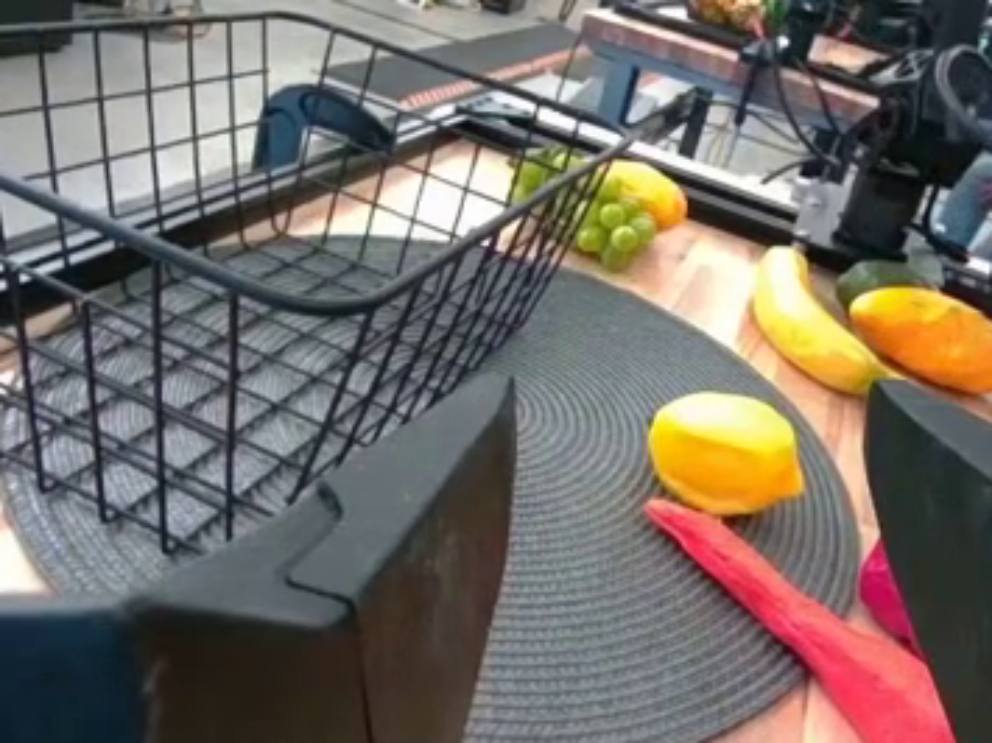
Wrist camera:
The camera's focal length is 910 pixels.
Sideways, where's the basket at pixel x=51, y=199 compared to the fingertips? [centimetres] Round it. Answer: 17 to the left
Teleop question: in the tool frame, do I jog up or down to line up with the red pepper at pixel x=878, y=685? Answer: down
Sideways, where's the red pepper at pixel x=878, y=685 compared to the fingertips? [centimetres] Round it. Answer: 8 to the right
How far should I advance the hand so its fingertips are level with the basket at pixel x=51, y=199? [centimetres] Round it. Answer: 14
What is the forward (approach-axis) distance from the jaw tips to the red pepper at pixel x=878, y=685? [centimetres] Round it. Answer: 15
